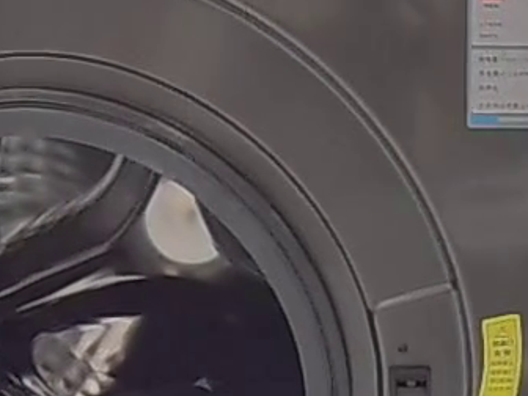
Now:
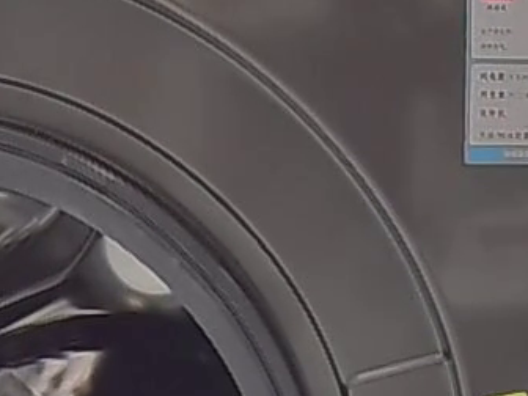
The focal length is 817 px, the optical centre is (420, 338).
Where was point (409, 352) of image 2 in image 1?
[423, 281]
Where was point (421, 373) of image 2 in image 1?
[434, 299]
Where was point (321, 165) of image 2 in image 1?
[354, 130]
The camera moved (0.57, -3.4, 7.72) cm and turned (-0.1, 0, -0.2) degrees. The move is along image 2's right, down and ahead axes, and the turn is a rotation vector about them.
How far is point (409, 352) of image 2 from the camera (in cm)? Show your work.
In image 1: (423, 281)
Lens distortion: small
Without the rotation = (423, 281) rotated by (0.1, 0, 0.2) degrees = (423, 280)
Parallax in y = 280 - 352 = -72 px
Pixels from centre = 280 - 338 = -58 px
Depth = (focal length · move down - pixels from centre · move ahead) / parallax = (817 · (-3.4) - (-58) · 7.72) / (-72) = (-2777.8 - (-447.76)) / (-72) = -2330.04 / (-72) = 32.4 cm
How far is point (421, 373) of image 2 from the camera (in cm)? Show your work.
In image 1: (434, 299)
Lens distortion: small
Without the rotation = (434, 299) rotated by (0.1, 0, 0.2) degrees = (434, 298)
Parallax in y = 298 - 373 = -75 px
Pixels from centre = 298 - 338 = -40 px
Depth = (focal length · move down - pixels from centre · move ahead) / parallax = (817 · (-3.4) - (-40) · 7.72) / (-75) = (-2777.8 - (-308.8)) / (-75) = -2469 / (-75) = 32.9 cm
